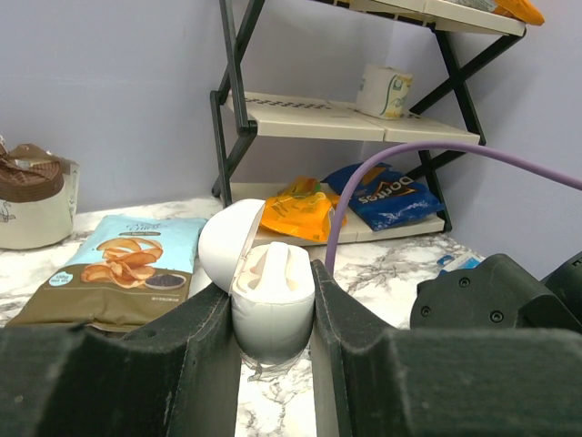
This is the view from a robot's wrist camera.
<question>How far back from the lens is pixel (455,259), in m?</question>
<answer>Roughly 0.667 metres</answer>
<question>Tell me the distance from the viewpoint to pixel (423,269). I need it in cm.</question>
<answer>Roughly 68.2 centimetres</answer>
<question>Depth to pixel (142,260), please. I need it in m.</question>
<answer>Roughly 0.499 metres</answer>
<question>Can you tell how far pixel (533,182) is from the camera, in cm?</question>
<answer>Roughly 71.1 centimetres</answer>
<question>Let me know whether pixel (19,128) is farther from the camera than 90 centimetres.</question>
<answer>No</answer>
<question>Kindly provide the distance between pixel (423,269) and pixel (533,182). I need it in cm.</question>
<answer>Roughly 29.1 centimetres</answer>
